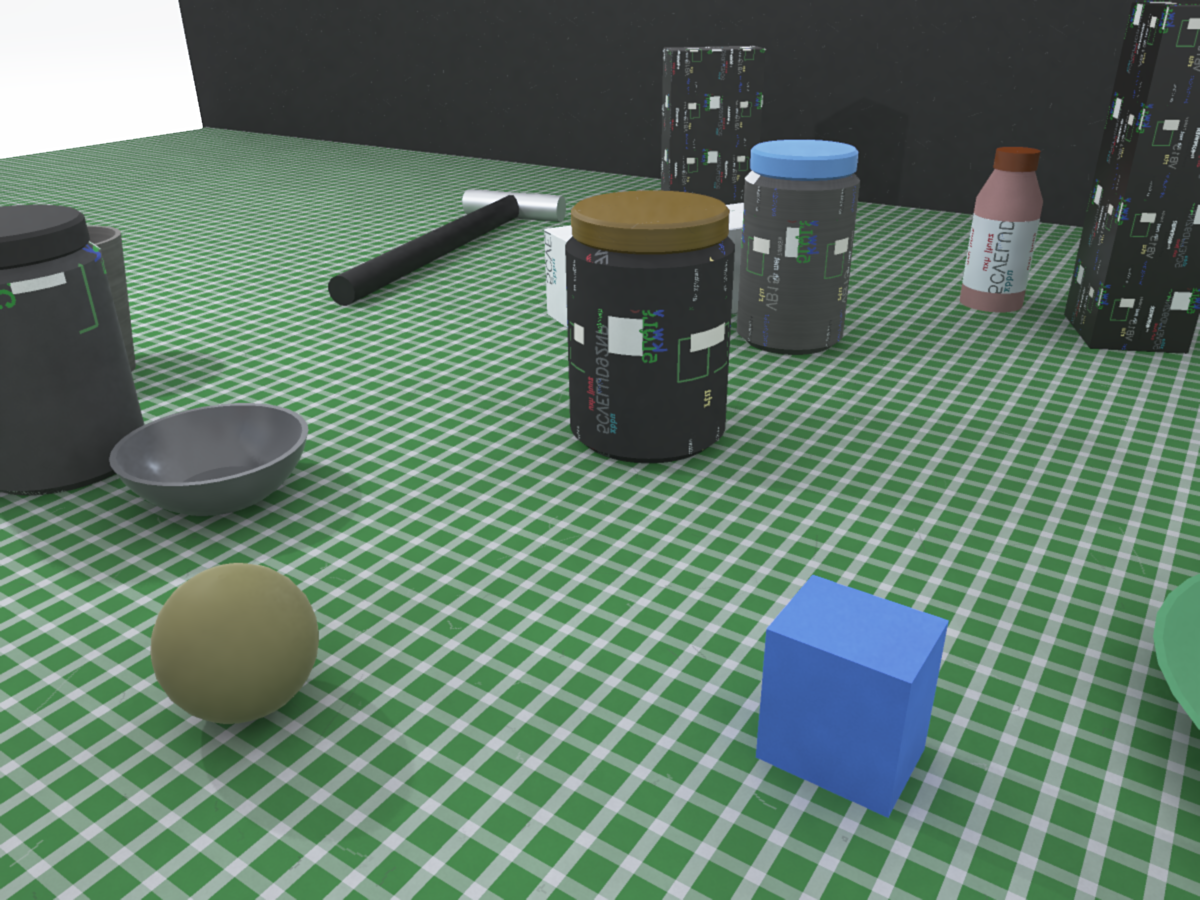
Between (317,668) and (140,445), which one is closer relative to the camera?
(317,668)

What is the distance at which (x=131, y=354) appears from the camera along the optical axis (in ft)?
2.086

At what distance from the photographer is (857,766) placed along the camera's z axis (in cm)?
29.6

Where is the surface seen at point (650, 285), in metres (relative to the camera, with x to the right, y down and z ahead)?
(0.024, -0.080, 0.461)

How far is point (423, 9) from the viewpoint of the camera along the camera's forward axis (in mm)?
1312

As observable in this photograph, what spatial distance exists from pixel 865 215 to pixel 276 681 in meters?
0.867

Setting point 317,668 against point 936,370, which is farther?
point 936,370

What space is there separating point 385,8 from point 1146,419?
1.179 m

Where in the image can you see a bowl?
(211, 456)

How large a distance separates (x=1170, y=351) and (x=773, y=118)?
1.904ft

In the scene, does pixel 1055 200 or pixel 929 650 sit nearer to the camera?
pixel 929 650

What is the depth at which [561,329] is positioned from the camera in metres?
0.705

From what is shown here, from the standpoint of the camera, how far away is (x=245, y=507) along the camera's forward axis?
0.466 metres

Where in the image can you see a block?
(849, 691)

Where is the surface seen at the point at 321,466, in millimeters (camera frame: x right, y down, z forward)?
(-150, 9, 513)

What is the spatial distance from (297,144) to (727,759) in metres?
1.404

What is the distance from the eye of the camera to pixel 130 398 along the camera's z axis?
1.664 feet

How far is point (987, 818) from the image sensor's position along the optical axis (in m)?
0.296

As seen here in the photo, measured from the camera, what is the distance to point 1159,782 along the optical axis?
0.308 metres
